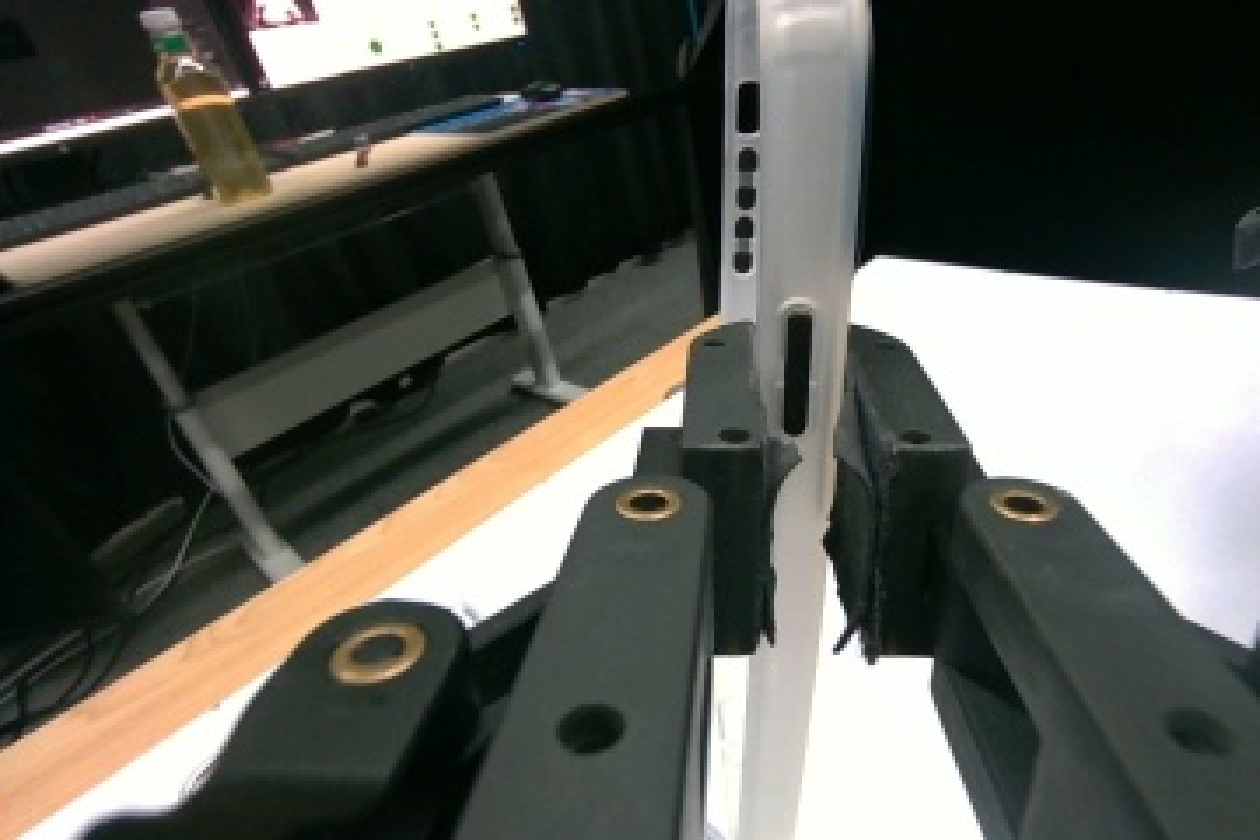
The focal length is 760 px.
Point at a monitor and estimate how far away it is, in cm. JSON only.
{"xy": [323, 40], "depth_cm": 144.2}
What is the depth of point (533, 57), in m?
2.222
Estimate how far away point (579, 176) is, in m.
2.439
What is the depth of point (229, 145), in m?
1.071
